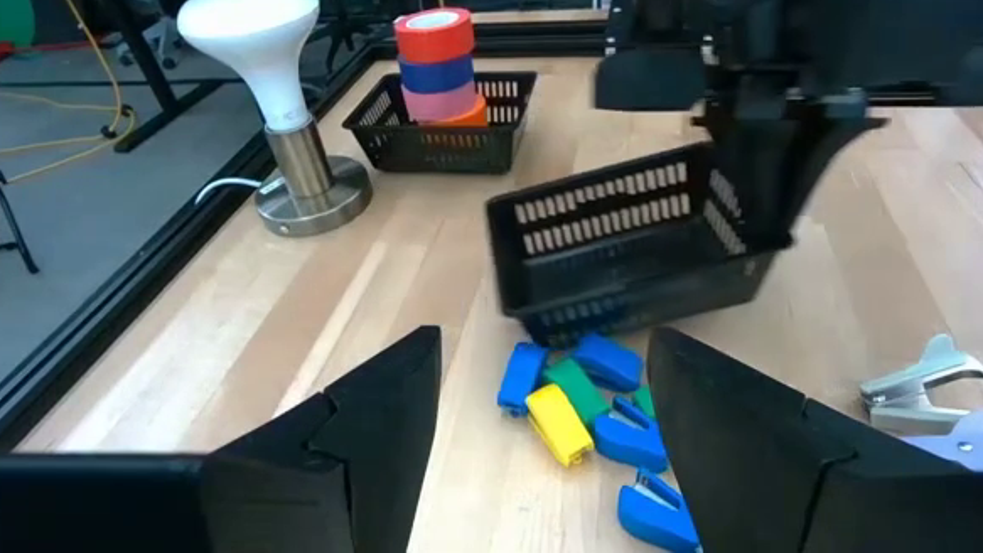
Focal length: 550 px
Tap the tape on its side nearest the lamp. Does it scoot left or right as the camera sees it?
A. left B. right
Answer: B.
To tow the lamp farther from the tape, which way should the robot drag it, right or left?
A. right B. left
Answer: B.
